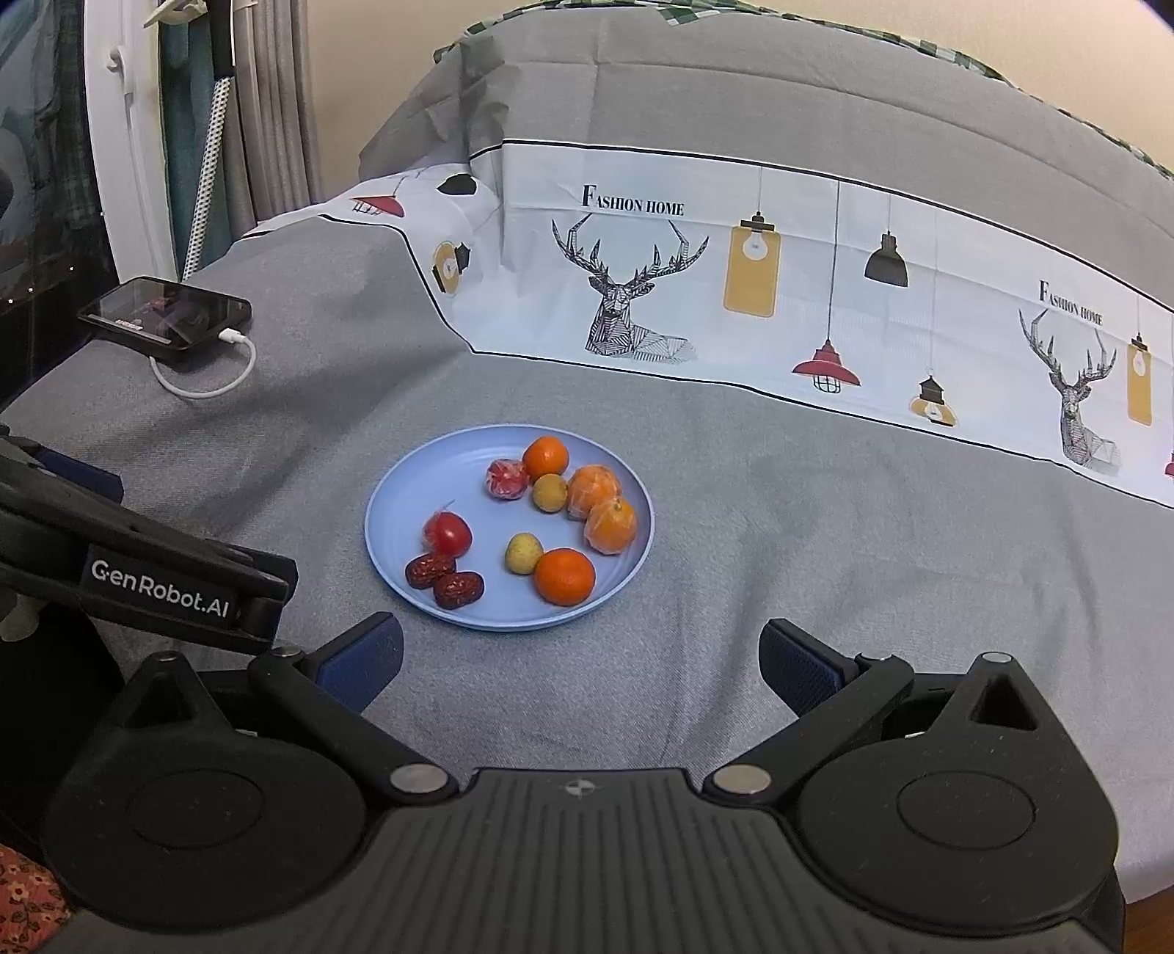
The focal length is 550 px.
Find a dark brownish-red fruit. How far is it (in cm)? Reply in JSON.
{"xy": [454, 591], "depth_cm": 32.2}
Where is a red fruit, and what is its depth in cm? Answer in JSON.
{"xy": [446, 534], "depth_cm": 35.1}
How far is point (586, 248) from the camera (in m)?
0.627
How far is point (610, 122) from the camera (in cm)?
57.1
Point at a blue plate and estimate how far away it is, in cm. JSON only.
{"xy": [442, 472], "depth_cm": 41.7}
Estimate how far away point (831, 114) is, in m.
0.505
